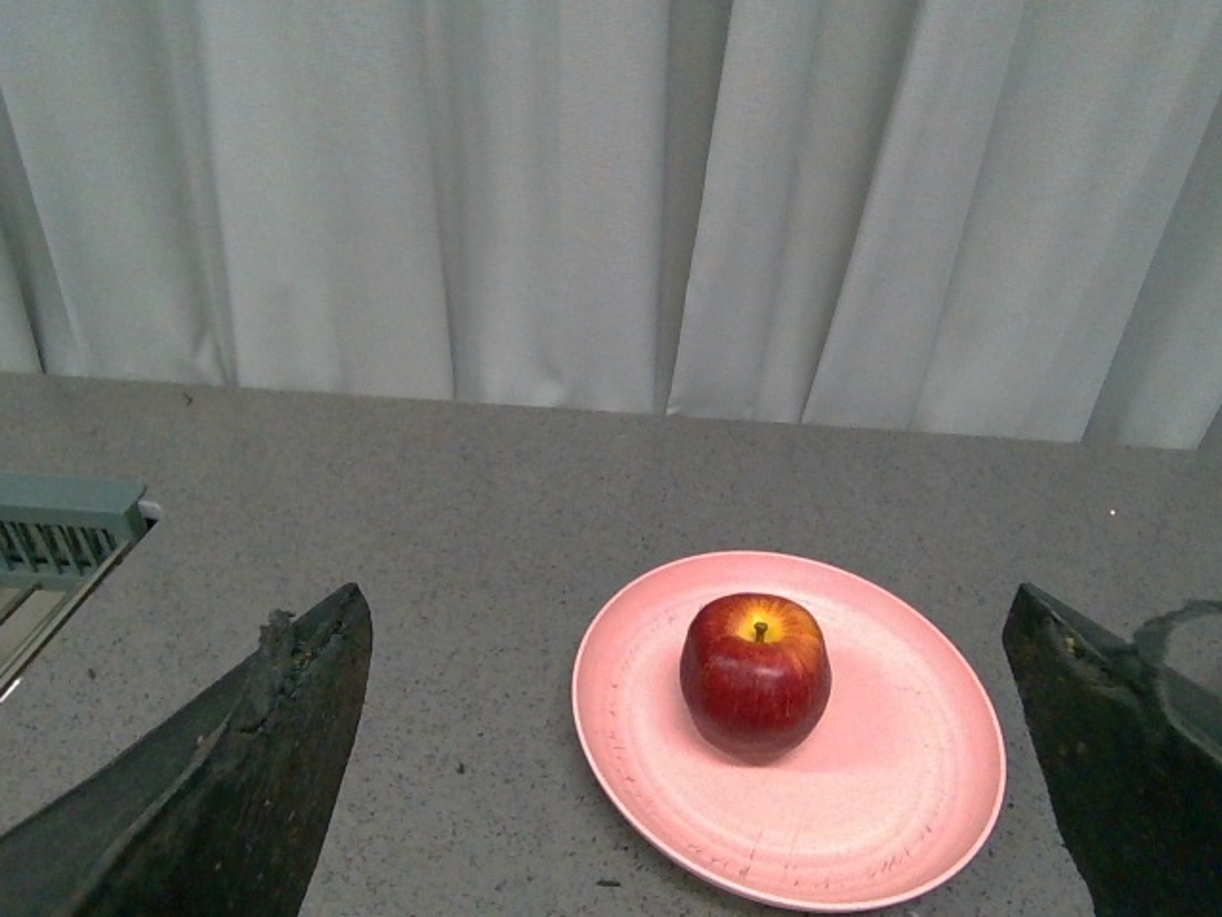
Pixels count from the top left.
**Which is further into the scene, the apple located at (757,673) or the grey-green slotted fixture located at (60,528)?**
the grey-green slotted fixture

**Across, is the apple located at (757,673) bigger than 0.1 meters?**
no

